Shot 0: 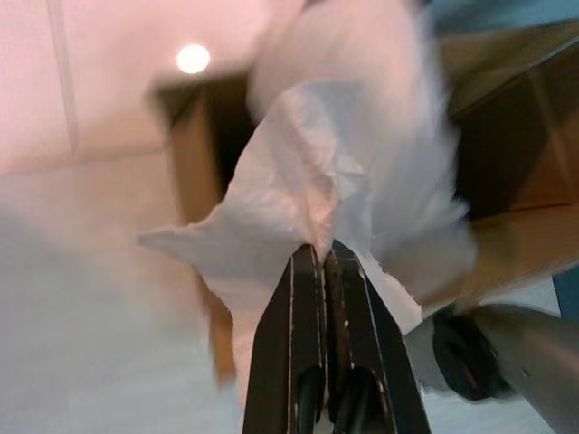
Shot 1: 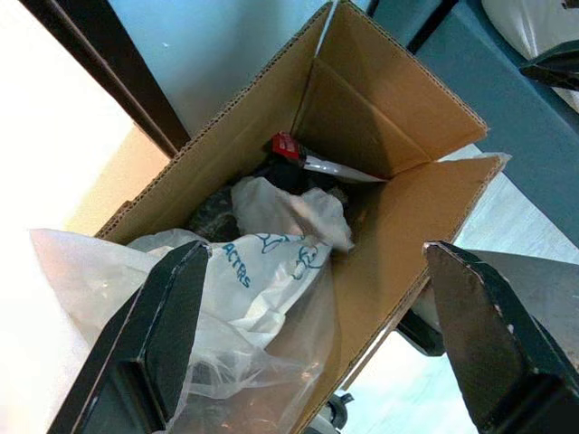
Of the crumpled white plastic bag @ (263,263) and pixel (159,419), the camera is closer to pixel (159,419).
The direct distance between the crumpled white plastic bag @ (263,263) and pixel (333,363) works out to 104 mm.
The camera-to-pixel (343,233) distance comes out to 454 mm.
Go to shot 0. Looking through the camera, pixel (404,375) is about 65 mm away.
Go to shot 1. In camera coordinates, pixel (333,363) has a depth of 301 mm.
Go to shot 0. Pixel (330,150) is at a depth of 99 mm.
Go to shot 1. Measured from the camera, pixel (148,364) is 69 mm away.
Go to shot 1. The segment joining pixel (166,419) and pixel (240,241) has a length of 248 mm.
